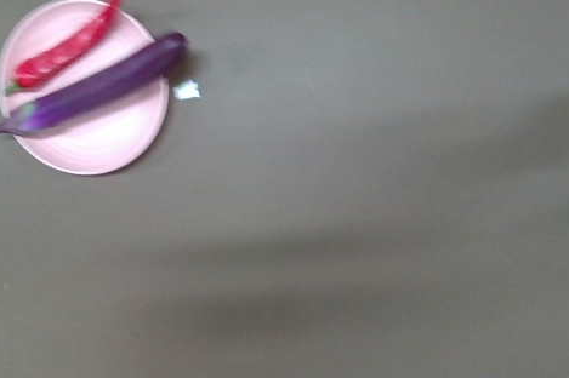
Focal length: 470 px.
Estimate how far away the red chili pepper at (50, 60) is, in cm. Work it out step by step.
Physical size ≈ 16.0 cm
Opposite edges: (6, 92), (117, 12)
Apparent size = √((117 − 6)² + (92 − 12)²) = 137 px
Depth = focal length × physical size / apparent size = 470 × 16.0 / 137 = 54.9 cm
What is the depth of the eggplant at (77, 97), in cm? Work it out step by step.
Physical size ≈ 23.3 cm
Opposite edges: (6, 132), (186, 45)
Apparent size = √((186 − 6)² + (132 − 45)²) = 200 px
Depth = focal length × physical size / apparent size = 470 × 23.3 / 200 = 54.8 cm
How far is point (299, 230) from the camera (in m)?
0.570
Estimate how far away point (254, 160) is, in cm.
56.1
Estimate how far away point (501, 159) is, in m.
0.535
